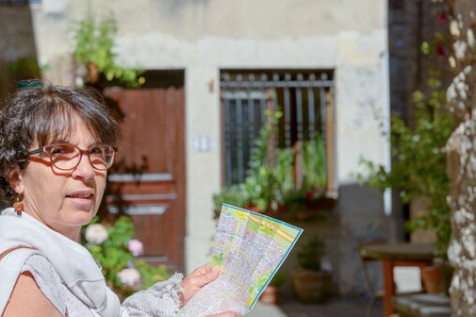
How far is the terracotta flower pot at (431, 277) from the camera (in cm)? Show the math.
Endpoints: (432, 265), (432, 293)
Real size ≈ 18.7 cm
Apparent size = 293 - 265 = 28 px
Focal length ≈ 860 px
Distance = focal length × real size / apparent size = 860 × 18.7 / 28 = 574.4 cm
